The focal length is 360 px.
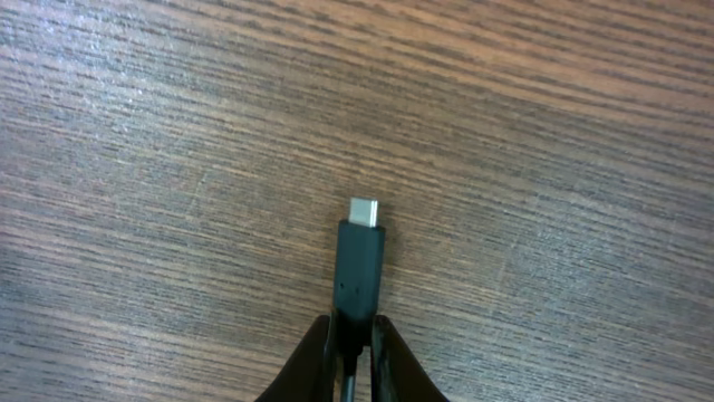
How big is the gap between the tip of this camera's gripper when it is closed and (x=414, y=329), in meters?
0.018

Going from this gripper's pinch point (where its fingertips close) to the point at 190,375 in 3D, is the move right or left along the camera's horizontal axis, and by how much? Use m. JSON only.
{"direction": "left", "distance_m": 0.045}

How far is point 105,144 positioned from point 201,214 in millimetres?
29

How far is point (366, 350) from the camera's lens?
0.328 feet

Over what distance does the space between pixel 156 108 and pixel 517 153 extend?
0.092 metres

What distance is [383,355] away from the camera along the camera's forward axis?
0.072m

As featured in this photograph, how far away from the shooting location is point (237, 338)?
0.099 metres

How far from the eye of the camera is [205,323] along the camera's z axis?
98mm

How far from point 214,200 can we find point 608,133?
0.342 feet

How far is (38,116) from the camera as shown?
0.088 m

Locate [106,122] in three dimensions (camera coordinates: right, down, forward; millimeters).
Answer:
(-61, -19, 89)

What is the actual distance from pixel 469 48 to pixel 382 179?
0.128 ft

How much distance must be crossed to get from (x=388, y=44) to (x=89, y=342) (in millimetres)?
112

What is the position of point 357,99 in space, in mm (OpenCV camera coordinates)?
(1, -25, 91)

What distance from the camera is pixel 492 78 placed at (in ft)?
0.299

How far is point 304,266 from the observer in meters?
0.096

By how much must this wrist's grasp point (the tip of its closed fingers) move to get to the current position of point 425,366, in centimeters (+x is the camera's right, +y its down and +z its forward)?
(2.0, 1.2, 0.7)

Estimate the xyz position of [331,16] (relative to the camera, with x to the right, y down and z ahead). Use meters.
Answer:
(-0.005, -0.045, 0.088)

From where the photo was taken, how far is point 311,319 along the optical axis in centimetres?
9.9

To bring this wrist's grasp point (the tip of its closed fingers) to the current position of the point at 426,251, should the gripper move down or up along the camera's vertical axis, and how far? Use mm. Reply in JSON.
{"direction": "up", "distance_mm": 21}

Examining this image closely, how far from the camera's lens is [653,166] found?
0.315 feet

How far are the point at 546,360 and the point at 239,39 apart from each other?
0.120m
